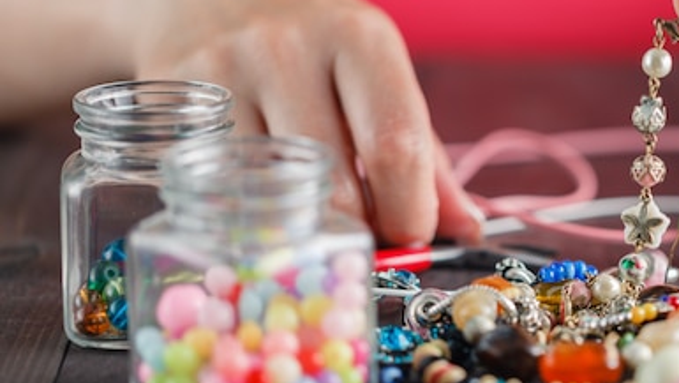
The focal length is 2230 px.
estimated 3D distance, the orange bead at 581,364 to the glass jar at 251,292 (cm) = 8.9
